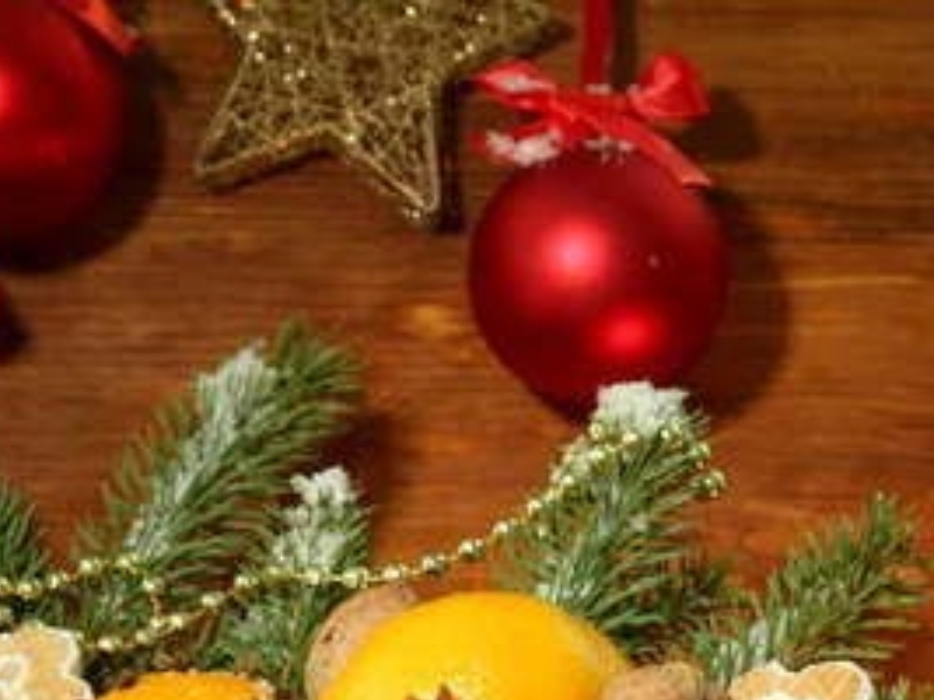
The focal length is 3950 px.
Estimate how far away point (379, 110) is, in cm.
112.6
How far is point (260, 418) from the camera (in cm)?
110.0
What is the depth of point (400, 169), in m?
1.13
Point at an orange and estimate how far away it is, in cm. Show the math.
Pixel: (480, 673)
Edge pixels: (323, 694), (627, 659)
Apparent span = √((627 − 323)² + (694 − 659)²) = 306 px
True span ≈ 7.3 cm
Distance = focal length × true span / apparent span = 3950 × 7.3 / 306 = 94.2 cm
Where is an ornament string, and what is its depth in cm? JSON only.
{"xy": [92, 568], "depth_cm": 107.1}
